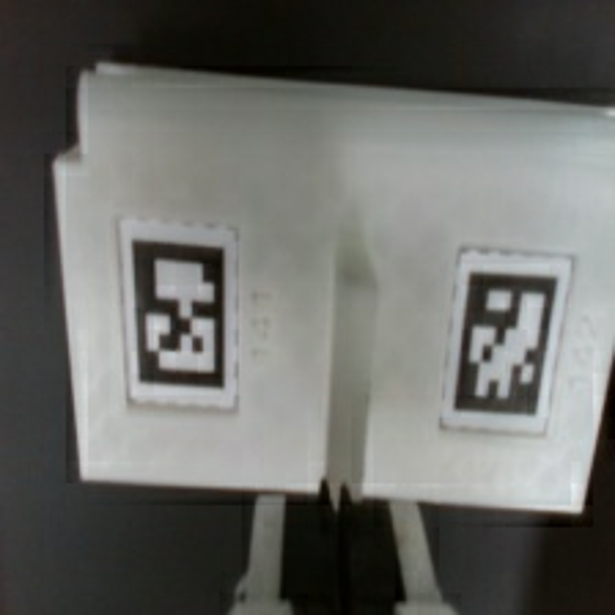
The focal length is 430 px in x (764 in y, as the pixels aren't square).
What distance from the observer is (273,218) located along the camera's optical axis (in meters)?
0.094

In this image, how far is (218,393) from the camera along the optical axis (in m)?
0.102

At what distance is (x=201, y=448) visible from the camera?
0.105 m

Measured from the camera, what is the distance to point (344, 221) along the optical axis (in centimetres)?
9.4

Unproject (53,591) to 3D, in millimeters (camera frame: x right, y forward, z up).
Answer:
(-77, 130, -49)

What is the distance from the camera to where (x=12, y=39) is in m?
0.097

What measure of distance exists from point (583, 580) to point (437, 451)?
0.062m

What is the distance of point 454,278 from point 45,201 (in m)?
0.097

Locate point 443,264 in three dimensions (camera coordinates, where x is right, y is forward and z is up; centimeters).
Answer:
(2.9, 9.7, 0.5)

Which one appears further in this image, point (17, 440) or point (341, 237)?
point (17, 440)

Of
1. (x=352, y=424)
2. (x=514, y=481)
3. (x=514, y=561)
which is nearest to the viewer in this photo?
(x=352, y=424)

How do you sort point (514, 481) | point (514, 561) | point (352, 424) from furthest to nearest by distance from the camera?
1. point (514, 561)
2. point (514, 481)
3. point (352, 424)

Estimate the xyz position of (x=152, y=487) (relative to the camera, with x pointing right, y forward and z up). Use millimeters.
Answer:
(-45, 123, -29)

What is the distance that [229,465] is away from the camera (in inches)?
4.18

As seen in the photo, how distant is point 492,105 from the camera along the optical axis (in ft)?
0.308

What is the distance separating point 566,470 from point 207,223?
0.304ft

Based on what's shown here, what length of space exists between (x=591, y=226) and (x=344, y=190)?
2.15 inches

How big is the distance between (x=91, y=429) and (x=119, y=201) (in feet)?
0.109

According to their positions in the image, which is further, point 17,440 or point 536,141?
point 17,440

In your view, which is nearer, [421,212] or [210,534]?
[421,212]

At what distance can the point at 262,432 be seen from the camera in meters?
0.104

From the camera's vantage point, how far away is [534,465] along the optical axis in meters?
0.107

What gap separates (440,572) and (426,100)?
0.079 metres
